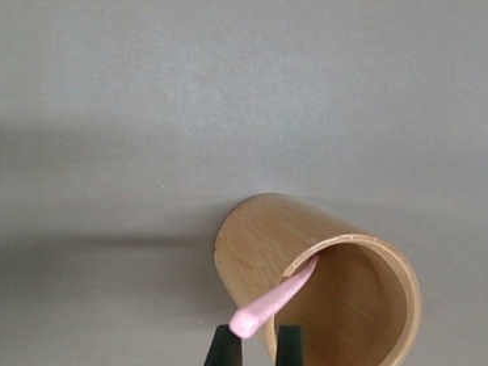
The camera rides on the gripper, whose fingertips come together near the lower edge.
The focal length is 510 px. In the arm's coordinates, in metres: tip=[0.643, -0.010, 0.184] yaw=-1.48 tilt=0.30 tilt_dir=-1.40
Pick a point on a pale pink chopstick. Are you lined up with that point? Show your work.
Pale pink chopstick: at (251, 316)
Where the gripper would land: (192, 235)
Gap right in the picture ≈ -0.002 m
Gap up in the picture ≈ 0.011 m, after correcting for the viewing angle (in raw pixels, the point is below the landing spot)
Picture right, in the arm's axes = (cos(yaw), sin(yaw)) = (cos(-1.48), sin(-1.48)) = (0.091, -0.996)
Picture up, in the arm's axes = (-sin(yaw), cos(yaw)) = (0.996, 0.091)
Move = gap right × picture right + gap up × picture up = -0.002 × (0.091, -0.996) + 0.011 × (0.996, 0.091) = (0.011, 0.003) m
Target = tip + move = (0.643, -0.010) + (0.011, 0.003) = (0.654, -0.007) m
Distance to move = √(0.011² + 0.003²) = 0.011 m
Lined up (within 0.02 m)? 0.011 < 0.02, so yes
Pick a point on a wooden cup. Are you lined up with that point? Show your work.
Wooden cup: at (356, 310)
Where the gripper would land: (192, 235)
Gap right in the picture ≈ 0.081 m
Gap up in the picture ≈ -0.032 m
Picture right, in the arm's axes = (cos(yaw), sin(yaw)) = (cos(-1.48), sin(-1.48)) = (0.091, -0.996)
Picture up, in the arm's axes = (-sin(yaw), cos(yaw)) = (0.996, 0.091)
Move = gap right × picture right + gap up × picture up = 0.081 × (0.091, -0.996) + (-0.032) × (0.996, 0.091) = (-0.025, -0.084) m
Target = tip + move = (0.643, -0.010) + (-0.025, -0.084) = (0.618, -0.094) m
Distance to move = √((-0.025)² + (-0.084)²) = 0.088 m
Lined up (within 0.02 m)? 0.088 ≥ 0.02, so no
